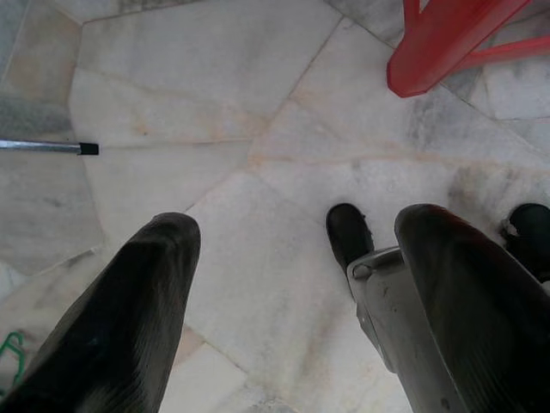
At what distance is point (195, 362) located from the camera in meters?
0.67

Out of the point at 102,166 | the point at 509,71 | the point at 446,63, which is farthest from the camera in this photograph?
the point at 102,166

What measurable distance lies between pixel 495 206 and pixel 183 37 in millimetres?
628

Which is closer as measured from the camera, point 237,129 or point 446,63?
point 446,63

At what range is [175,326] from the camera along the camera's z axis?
8.2cm

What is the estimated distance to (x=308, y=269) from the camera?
63.8cm

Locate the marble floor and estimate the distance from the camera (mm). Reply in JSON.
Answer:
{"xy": [215, 102], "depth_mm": 638}

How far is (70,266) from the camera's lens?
2.223 feet

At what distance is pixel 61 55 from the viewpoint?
65.9 cm

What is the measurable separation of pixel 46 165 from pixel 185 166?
275 millimetres

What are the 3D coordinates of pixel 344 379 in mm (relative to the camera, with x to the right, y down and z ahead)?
(119, 313, 644)

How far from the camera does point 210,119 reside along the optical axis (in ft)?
2.10

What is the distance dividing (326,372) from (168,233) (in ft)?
2.13

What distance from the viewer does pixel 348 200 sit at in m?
0.63

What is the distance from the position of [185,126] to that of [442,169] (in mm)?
465

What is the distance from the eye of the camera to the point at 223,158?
0.64m

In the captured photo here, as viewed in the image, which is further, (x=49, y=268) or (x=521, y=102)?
(x=49, y=268)

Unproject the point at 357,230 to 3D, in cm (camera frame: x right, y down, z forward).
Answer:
(13.4, 3.9, 61.0)
